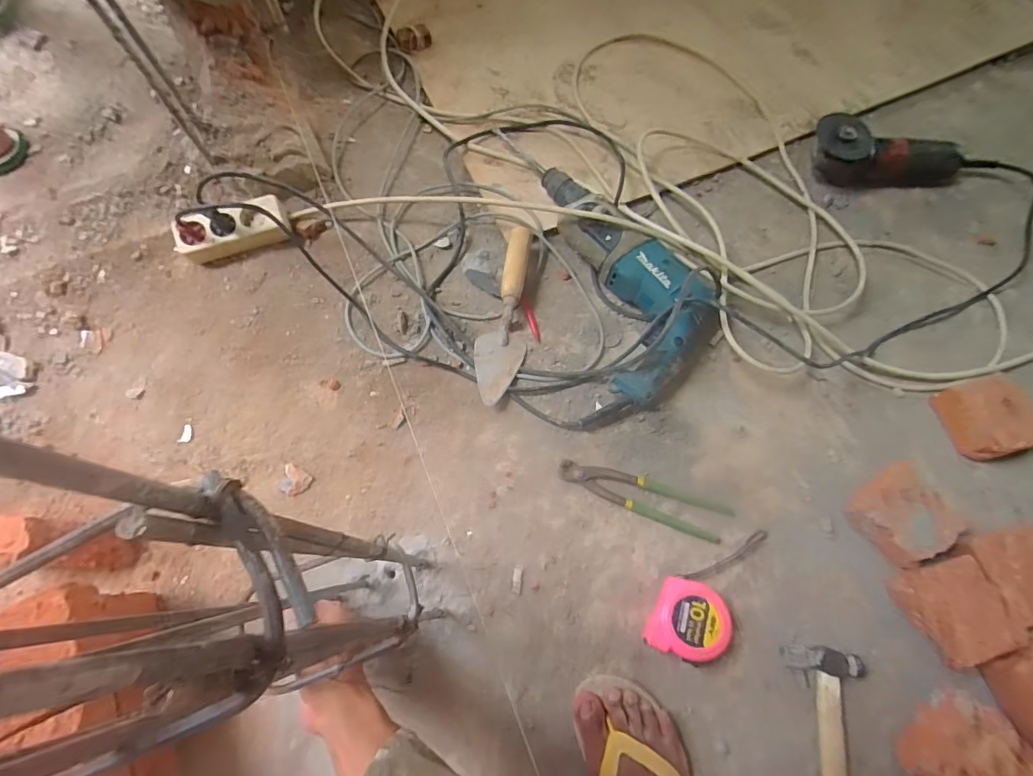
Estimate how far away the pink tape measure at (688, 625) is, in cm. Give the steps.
Opposite edges: (654, 605), (732, 639)
Real size ≈ 10.2 cm
Size in pixels = √((732 - 654)² + (639 - 605)²) = 85 px
Focal length ≈ 480 px
Depth = focal length · real size / size in pixels = 480 · 10.2 / 85 = 57.6 cm
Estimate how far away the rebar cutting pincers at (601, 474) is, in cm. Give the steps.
Opposite edges: (560, 476), (718, 537)
Real size ≈ 22.3 cm
Size in pixels = √((718 - 560)² + (537 - 476)²) = 169 px
Depth = focal length · real size / size in pixels = 480 · 22.3 / 169 = 63.3 cm
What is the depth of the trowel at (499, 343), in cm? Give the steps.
Opposite edges: (532, 234), (480, 396)
Real size ≈ 24.9 cm
Size in pixels = √((532 - 480)² + (396 - 234)²) = 170 px
Depth = focal length · real size / size in pixels = 480 · 24.9 / 170 = 70.3 cm
